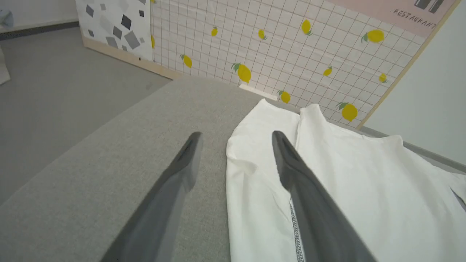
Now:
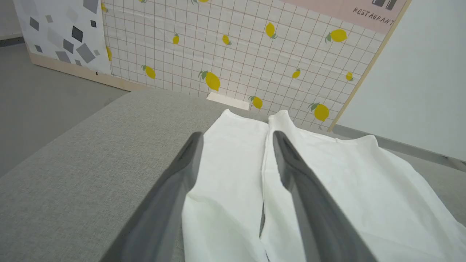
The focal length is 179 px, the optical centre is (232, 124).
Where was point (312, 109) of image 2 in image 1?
[340, 108]
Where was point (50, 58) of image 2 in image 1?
[100, 42]
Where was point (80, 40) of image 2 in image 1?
[128, 27]
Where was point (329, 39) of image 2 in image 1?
[365, 39]
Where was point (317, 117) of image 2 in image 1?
[344, 116]
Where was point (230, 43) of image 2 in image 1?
[265, 37]
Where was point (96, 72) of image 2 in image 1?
[139, 58]
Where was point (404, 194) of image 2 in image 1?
[421, 189]
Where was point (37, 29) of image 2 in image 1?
[91, 15]
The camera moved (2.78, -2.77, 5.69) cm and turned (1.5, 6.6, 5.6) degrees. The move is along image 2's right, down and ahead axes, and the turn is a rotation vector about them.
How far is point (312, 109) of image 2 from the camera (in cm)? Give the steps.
In image 1: (340, 108)
Lens distortion: small
With the camera's turn undone = (340, 108) rotated by (-1.5, -6.6, -5.6) degrees = (312, 105)
Disparity in y = 105 - 109 = -4 px, too small to triangulate
Depth by eye: about 94.7 cm
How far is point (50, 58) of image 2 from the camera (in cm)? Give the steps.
In image 1: (100, 42)
Lens distortion: too large to triangulate
Depth by eye: about 102.9 cm
